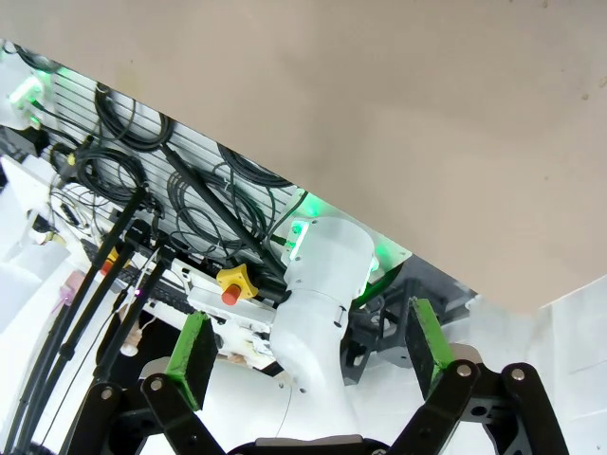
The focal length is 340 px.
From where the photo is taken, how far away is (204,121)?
34.5 cm

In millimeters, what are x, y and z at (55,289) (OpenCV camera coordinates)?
(-1122, 235, 1259)

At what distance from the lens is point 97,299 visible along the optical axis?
716mm

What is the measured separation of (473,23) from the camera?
18.7cm

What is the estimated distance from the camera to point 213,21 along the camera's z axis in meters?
0.249

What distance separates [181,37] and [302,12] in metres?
0.121

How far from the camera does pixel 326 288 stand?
0.532m

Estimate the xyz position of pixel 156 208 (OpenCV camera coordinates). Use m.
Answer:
(-0.349, -0.070, 0.763)

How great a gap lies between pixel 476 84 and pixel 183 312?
1.036 m

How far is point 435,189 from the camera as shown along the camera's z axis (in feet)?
1.035

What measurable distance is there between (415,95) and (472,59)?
0.187 feet

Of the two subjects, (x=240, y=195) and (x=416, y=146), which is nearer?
(x=416, y=146)

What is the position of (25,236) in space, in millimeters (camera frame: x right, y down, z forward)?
(-955, -4, 903)

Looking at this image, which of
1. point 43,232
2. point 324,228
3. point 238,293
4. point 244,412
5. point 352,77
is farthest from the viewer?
point 244,412

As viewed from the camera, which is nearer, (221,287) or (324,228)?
(324,228)

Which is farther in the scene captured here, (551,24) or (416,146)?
(416,146)

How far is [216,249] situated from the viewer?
2.733 feet

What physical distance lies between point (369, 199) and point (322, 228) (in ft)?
0.775

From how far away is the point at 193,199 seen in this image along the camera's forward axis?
2.321 feet

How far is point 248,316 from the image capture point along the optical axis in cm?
84.0

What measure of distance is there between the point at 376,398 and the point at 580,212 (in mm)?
2124

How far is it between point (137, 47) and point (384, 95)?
251 millimetres

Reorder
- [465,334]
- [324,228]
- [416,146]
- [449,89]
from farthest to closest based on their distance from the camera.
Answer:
[465,334] > [324,228] > [416,146] > [449,89]
